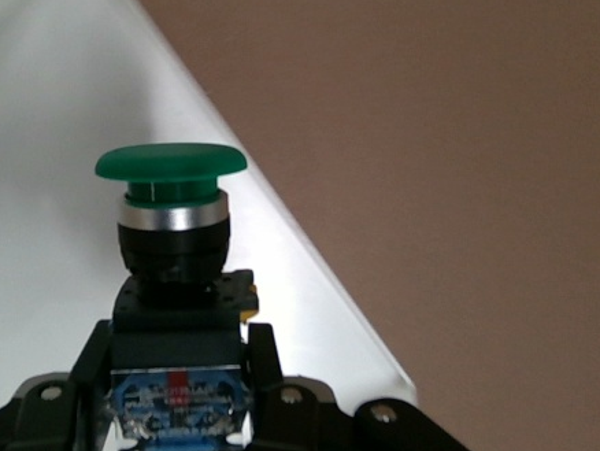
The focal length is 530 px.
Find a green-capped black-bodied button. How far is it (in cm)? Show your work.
Pixel: (166, 173)
Endpoints: (109, 179), (243, 169)
Span in the image = sqrt((243 - 109)**2 + (179 - 169)**2) = 134 px
True span ~ 3.4 cm
Distance = focal length * true span / span in the image = 530 * 3.4 / 134 = 13.4 cm
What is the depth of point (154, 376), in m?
0.131
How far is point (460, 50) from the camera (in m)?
0.275
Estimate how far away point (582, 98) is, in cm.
28.4
